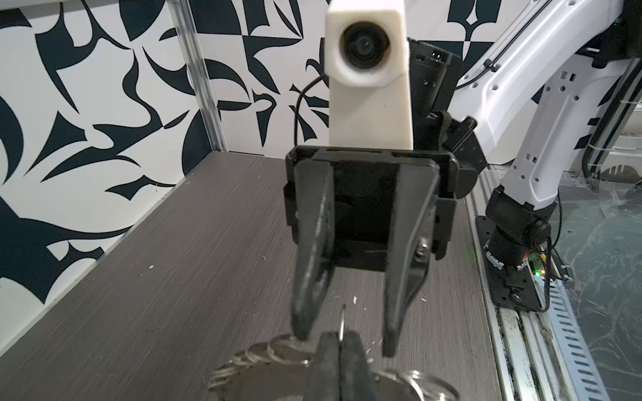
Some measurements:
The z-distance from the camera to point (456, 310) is 0.461 meters.
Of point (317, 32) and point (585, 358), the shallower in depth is point (585, 358).
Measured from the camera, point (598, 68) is 0.294 meters away.
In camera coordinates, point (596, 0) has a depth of 0.233 meters.
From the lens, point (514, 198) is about 0.427 meters away.
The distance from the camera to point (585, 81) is 0.307 meters.
